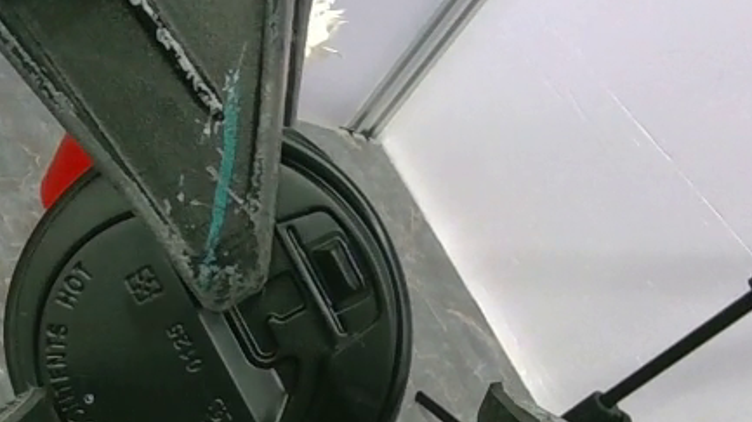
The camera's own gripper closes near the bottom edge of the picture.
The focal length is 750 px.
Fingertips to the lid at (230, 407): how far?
The lid at (230, 407) is 0.7cm away.
